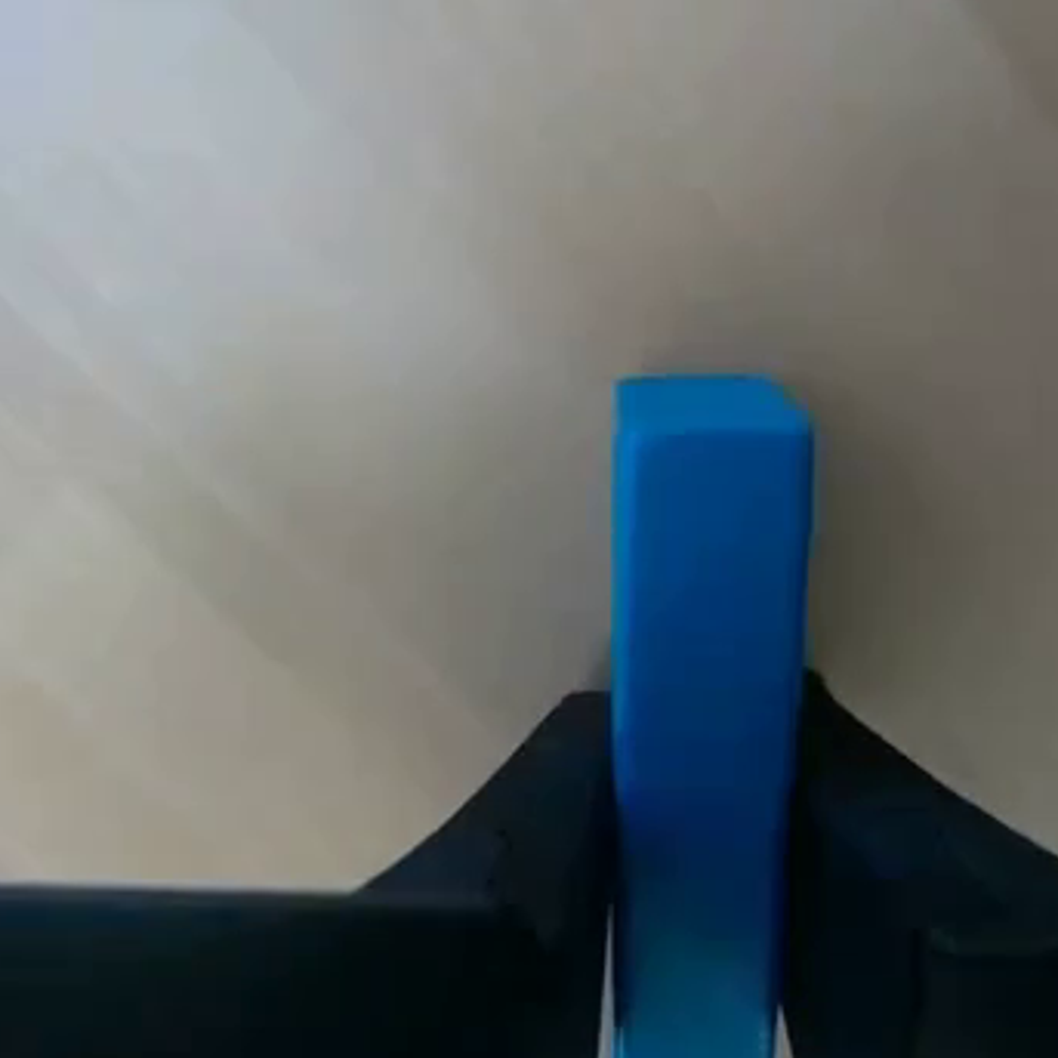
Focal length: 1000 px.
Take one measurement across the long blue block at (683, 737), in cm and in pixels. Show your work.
Real span ≈ 1.4 cm
Endpoints: (612, 737), (794, 737)
Apparent span = 794 − 612 = 182 px
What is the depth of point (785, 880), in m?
0.082
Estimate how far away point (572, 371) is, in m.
0.101
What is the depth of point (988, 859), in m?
0.065
